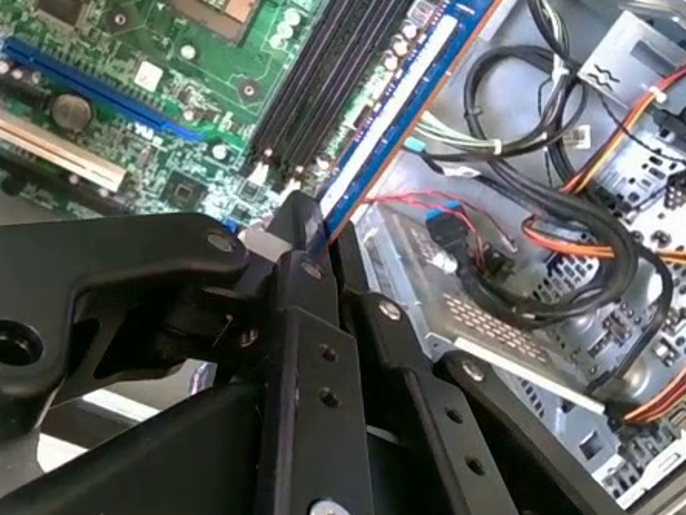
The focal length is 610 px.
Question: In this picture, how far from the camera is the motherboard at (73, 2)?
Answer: 0.299m.

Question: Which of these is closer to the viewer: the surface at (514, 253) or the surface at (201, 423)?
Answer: The surface at (201, 423).

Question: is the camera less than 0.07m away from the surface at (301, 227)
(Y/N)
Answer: N.

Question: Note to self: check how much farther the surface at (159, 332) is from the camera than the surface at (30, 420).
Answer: 0.037m.

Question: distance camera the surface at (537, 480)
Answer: 0.097m.

